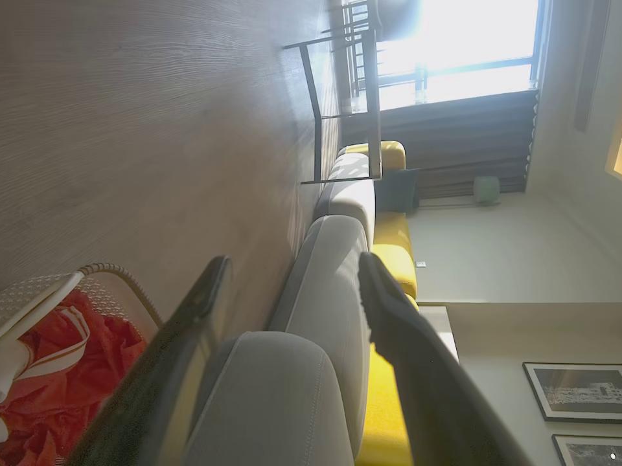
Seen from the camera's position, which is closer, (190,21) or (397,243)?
(190,21)

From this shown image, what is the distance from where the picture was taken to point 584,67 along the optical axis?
2.83m

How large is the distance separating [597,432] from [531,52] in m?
3.25

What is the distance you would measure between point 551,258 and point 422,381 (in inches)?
128.21

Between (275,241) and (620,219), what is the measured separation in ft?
10.15

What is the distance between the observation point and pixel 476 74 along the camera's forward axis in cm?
317.7

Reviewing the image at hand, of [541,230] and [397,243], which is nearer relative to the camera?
[397,243]

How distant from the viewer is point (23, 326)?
297 mm

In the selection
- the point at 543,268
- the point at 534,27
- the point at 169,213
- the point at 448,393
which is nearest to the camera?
the point at 448,393

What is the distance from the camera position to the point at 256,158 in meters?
1.15

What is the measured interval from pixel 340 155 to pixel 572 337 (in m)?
2.23

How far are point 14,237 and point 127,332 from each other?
198 mm

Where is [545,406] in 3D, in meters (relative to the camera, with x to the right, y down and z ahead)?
(1.434, 1.065, 1.943)

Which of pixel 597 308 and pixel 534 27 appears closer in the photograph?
pixel 597 308

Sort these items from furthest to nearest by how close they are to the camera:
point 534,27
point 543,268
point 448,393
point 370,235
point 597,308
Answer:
point 534,27, point 543,268, point 597,308, point 370,235, point 448,393

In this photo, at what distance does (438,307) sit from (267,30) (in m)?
1.99

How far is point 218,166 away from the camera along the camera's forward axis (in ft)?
2.94

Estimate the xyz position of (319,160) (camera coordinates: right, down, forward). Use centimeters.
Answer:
(4.4, -39.4, 169.0)

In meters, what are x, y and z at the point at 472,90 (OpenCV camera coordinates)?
(1.681, -1.487, 3.261)

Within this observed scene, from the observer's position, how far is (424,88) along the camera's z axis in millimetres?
3203

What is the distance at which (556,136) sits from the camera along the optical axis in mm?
3264

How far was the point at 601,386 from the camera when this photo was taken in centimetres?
201.9

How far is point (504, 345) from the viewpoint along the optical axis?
7.661 feet
